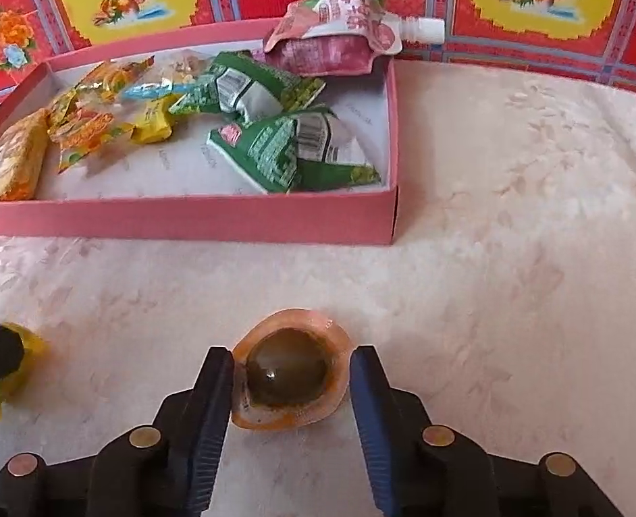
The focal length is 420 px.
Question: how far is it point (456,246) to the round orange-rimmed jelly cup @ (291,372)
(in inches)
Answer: 3.6

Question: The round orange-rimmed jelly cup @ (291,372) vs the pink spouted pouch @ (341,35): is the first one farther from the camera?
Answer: No.

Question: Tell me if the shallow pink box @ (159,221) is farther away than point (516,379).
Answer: Yes.

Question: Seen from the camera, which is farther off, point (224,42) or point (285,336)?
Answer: point (224,42)

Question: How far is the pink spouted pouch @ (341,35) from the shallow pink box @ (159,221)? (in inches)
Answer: 5.0

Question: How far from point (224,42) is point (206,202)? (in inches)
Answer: 7.0

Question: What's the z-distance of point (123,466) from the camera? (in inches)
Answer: 2.5

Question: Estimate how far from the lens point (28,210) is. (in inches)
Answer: 6.4

